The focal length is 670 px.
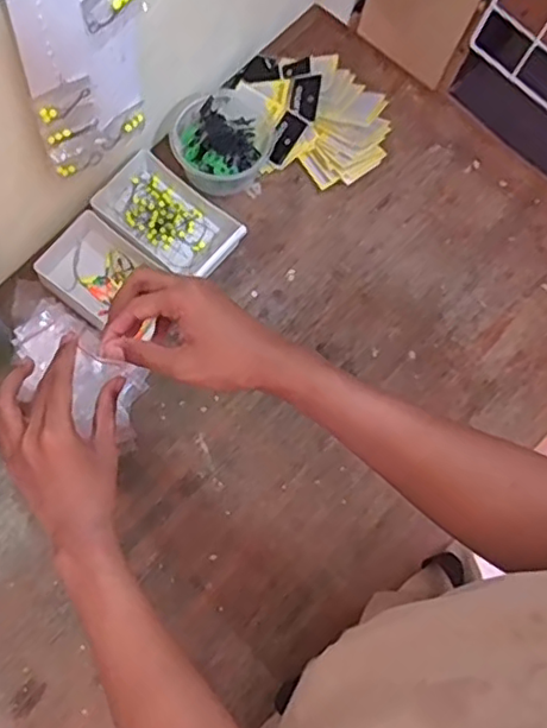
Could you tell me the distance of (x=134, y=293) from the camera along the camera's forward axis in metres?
0.481

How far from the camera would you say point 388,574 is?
2.065 feet

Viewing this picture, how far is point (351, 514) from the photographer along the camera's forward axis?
0.641 m

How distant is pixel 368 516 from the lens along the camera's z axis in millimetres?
642

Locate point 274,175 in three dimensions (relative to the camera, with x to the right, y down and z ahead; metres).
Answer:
(-0.005, -0.197, 0.744)

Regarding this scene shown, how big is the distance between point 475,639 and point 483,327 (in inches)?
16.80

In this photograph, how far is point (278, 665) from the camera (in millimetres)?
589

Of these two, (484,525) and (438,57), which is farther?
(438,57)

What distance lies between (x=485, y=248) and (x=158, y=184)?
347 mm

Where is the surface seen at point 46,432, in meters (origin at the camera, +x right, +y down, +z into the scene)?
(-0.158, 0.049, 0.445)

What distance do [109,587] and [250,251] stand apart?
15.63 inches

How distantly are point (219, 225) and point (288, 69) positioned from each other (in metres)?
0.182

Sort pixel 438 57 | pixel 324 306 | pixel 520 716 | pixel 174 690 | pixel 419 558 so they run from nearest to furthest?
pixel 520 716, pixel 174 690, pixel 419 558, pixel 324 306, pixel 438 57

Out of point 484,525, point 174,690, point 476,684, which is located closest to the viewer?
point 476,684

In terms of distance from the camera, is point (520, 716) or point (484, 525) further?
point (484, 525)

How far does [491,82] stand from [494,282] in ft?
0.835

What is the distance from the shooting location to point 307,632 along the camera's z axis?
0.603 m

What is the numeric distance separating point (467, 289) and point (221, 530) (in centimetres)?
35.2

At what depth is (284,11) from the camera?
30.94 inches

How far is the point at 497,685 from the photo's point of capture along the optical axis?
1.004ft

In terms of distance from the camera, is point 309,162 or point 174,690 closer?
point 174,690

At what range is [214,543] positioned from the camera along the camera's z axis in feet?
2.017

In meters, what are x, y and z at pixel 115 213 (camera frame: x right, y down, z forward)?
(-0.170, -0.157, 0.707)
